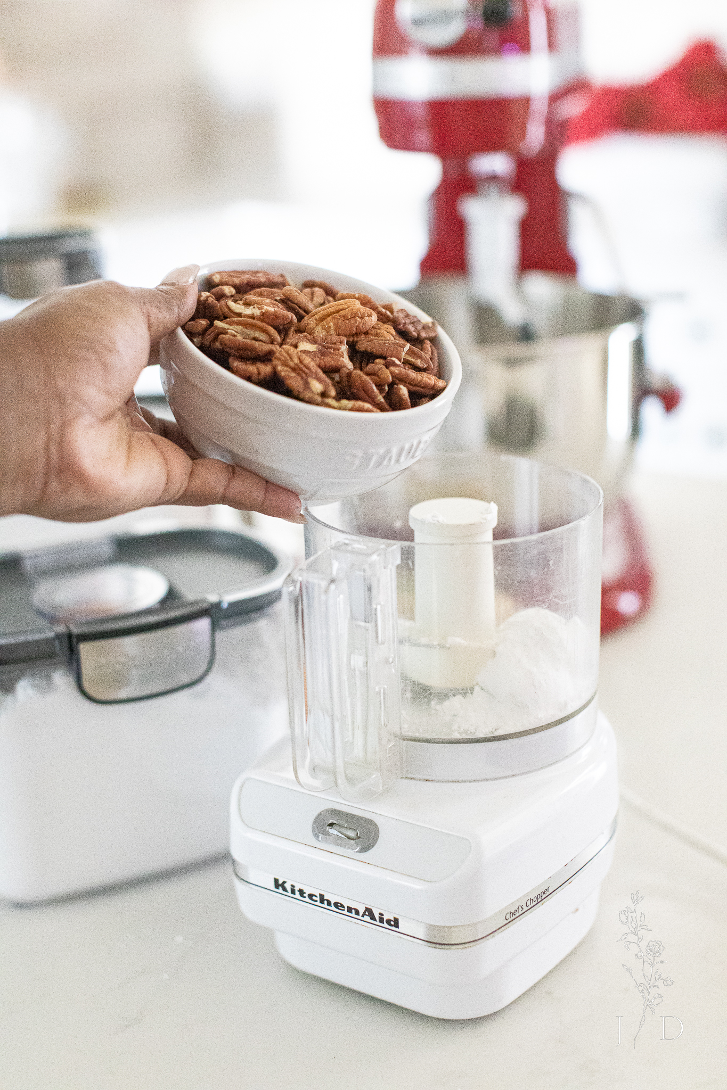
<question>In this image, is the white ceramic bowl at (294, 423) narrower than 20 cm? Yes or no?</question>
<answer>Yes.</answer>
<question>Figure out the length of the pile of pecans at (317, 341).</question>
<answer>10.6 cm.</answer>
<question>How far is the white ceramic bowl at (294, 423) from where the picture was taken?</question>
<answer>66.2 cm.</answer>
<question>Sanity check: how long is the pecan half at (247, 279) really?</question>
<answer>3.5 cm.</answer>
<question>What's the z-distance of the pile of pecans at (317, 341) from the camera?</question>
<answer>69.5 cm.</answer>
